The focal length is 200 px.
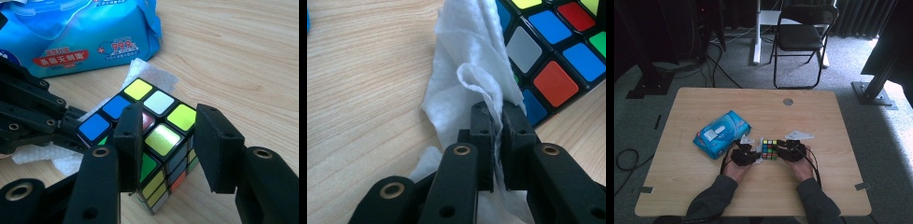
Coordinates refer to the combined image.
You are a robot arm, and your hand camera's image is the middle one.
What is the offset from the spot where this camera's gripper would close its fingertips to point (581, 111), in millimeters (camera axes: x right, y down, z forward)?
(66, -8, 21)

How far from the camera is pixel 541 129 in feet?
0.396

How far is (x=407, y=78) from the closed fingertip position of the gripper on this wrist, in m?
0.055

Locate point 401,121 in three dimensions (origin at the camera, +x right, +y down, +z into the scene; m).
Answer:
(-0.028, 0.005, 0.107)

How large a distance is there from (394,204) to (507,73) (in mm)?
60

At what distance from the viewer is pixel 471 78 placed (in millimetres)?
78

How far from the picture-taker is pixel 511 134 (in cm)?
6.3

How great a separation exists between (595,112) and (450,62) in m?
0.111

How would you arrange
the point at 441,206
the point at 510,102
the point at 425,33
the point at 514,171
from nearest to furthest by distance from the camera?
the point at 441,206, the point at 514,171, the point at 510,102, the point at 425,33

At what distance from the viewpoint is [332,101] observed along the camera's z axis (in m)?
0.105

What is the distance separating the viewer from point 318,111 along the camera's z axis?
0.333 ft

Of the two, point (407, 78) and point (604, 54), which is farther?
point (407, 78)

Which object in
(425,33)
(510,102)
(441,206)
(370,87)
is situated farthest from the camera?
(425,33)

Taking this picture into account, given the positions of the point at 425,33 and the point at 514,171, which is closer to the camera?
the point at 514,171

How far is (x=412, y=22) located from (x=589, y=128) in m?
0.139

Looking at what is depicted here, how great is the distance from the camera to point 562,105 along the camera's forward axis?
0.075 metres

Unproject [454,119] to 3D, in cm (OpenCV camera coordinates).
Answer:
(-0.1, 0.3, 8.8)

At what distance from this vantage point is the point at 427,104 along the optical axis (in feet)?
0.329

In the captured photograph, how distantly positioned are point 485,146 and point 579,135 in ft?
0.300

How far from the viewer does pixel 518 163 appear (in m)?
0.063

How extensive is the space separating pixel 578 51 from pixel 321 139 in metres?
0.114

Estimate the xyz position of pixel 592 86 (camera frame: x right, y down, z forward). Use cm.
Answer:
(4.6, -0.9, 6.4)

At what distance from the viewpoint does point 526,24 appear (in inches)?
2.88

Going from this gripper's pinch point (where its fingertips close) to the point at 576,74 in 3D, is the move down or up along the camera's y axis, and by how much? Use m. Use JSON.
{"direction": "up", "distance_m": 0.021}

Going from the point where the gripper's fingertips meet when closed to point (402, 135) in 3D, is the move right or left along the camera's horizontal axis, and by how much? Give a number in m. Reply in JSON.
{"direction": "left", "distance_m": 0.047}

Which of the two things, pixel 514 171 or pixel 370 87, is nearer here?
pixel 514 171

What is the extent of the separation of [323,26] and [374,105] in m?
0.060
